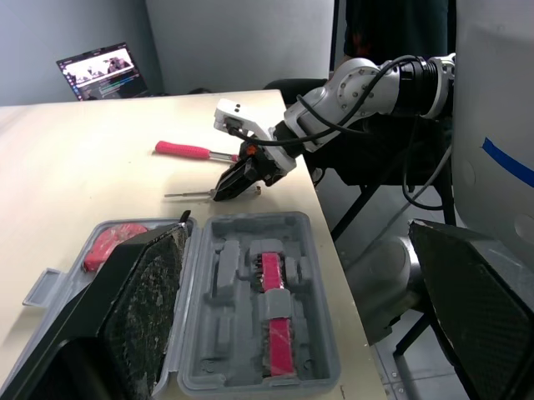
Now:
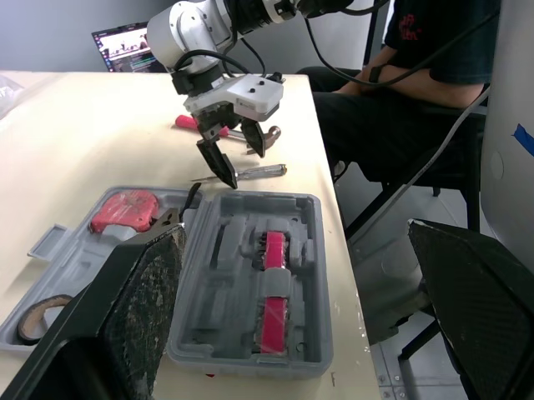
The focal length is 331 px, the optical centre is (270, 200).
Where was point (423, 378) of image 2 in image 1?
[419, 372]
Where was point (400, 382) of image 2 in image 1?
[397, 378]
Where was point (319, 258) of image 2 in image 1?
[314, 274]
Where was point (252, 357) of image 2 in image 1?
[264, 382]
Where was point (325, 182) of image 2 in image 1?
[310, 197]
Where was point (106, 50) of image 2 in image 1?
[73, 77]
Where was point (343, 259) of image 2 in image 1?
[337, 272]
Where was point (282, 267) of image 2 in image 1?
[281, 287]
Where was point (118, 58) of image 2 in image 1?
[85, 85]
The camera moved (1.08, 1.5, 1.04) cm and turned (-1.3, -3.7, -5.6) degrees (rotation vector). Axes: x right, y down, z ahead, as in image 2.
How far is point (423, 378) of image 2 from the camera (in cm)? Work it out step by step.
In image 1: (419, 372)
Lens distortion: small
With the camera's turn undone = (419, 372) rotated by (1.3, 3.7, 5.6) degrees = (426, 383)
Parallax in y = 383 - 378 = 5 px, too small to triangulate
Depth ≈ 81.8 cm
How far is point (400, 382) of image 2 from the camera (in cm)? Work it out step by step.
In image 1: (397, 378)
Lens distortion: small
With the camera's turn undone = (397, 378) rotated by (1.3, 3.7, 5.6) degrees = (402, 386)
Parallax in y = 386 - 382 = 4 px, too small to triangulate
Depth ≈ 81.7 cm
